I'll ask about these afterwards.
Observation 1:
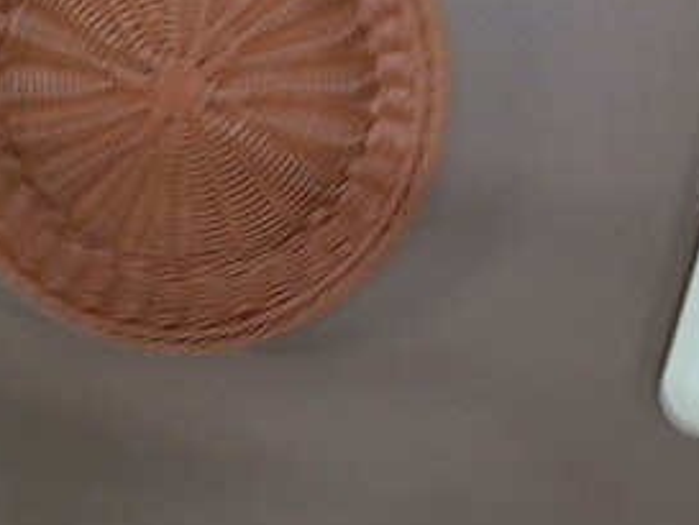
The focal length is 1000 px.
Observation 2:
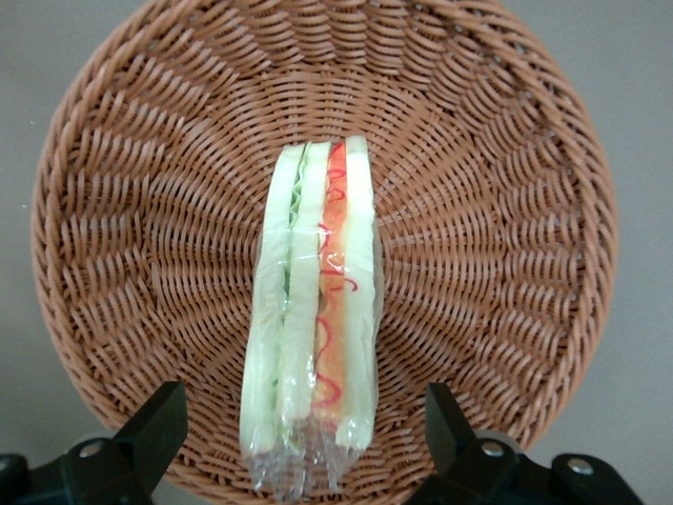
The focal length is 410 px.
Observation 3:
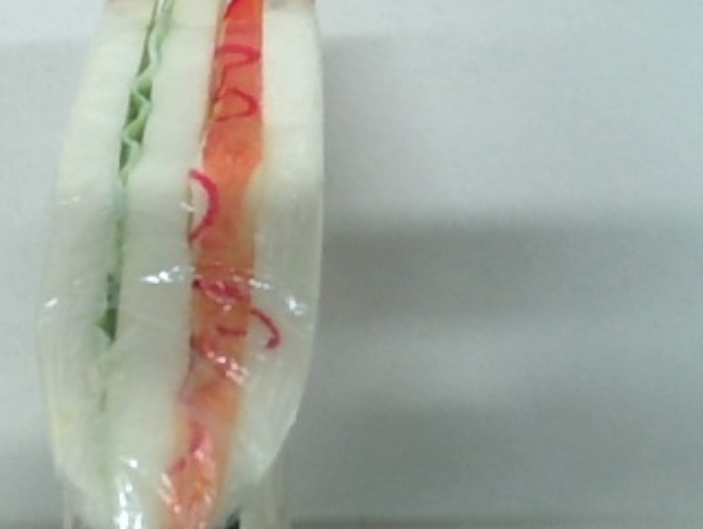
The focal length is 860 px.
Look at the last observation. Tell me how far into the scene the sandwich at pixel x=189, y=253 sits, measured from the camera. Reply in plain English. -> Looking through the camera, the sandwich at pixel x=189, y=253 is about 14.7 cm away.
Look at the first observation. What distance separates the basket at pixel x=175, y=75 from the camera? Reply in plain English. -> The distance between the lens and the basket at pixel x=175, y=75 is 56.8 cm.
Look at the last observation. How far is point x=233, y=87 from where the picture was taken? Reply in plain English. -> Seen from the camera, point x=233, y=87 lies at a depth of 16.6 cm.
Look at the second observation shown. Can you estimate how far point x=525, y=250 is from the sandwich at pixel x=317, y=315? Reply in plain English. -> Point x=525, y=250 lies at a distance from the sandwich at pixel x=317, y=315 of about 13.7 cm.
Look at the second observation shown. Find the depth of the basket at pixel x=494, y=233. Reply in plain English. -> In camera coordinates, the basket at pixel x=494, y=233 has a depth of 23.9 cm.
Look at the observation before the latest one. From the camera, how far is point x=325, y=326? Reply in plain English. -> Relative to the camera, point x=325, y=326 sits at a depth of 15.5 cm.
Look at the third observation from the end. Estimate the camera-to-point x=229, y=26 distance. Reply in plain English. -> Point x=229, y=26 is at a depth of 56.0 cm.
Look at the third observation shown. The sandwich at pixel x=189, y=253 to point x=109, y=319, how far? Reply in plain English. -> The distance of the sandwich at pixel x=189, y=253 from point x=109, y=319 is about 1.8 cm.
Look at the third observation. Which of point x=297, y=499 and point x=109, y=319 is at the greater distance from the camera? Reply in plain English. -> Seen from the camera, of point x=297, y=499 and point x=109, y=319 the further one is point x=297, y=499.
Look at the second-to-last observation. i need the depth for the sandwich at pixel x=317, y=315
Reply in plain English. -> The camera sees the sandwich at pixel x=317, y=315 at a depth of 15.7 cm.
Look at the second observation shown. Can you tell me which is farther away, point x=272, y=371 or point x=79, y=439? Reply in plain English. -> Of the pair point x=272, y=371 and point x=79, y=439, the one farther out is point x=79, y=439.
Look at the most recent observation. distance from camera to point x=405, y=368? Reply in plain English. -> Seen from the camera, point x=405, y=368 lies at a depth of 26.8 cm.
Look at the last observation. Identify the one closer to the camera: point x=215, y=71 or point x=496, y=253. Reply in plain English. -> Comparing point x=215, y=71 with point x=496, y=253, the nearer to the camera is point x=215, y=71.
